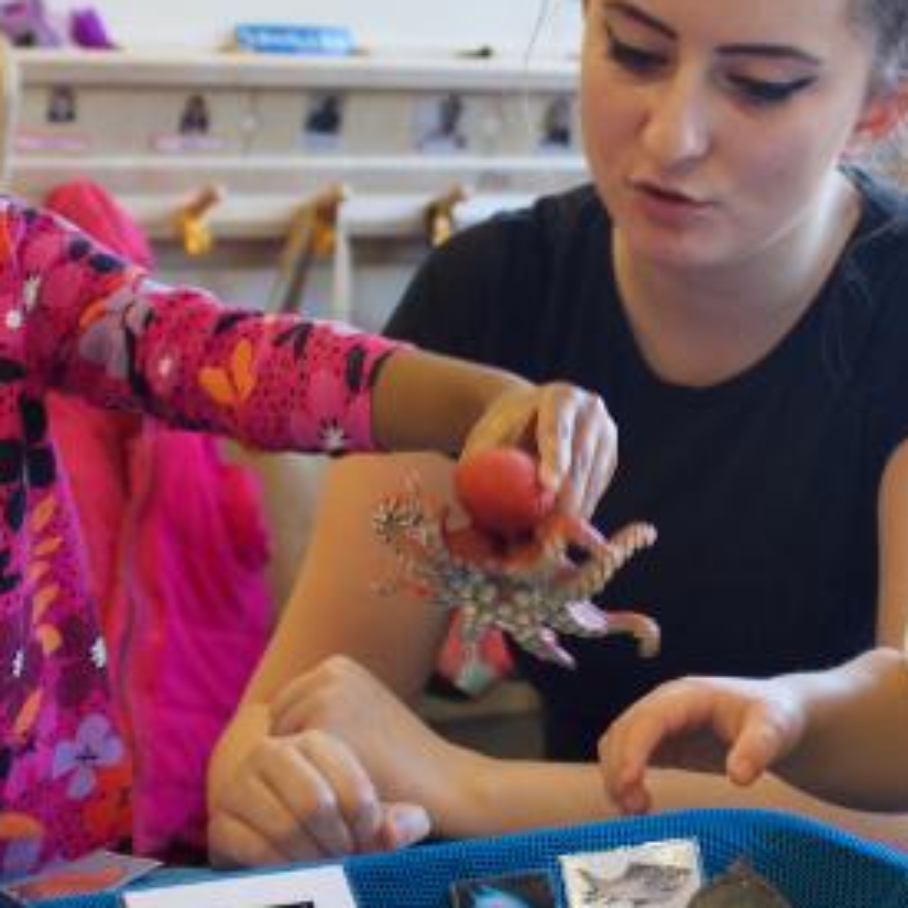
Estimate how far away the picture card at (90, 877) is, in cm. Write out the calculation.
Edge pixels: (3, 893), (159, 861)
Actual size: about 7.1 cm
Size in pixels = sqrt((159 - 3)^2 + (893 - 861)^2) = 159 px
Focal length: about 2380 px
Distance = focal length * actual size / size in pixels = 2380 * 7.1 / 159 = 106.3 cm
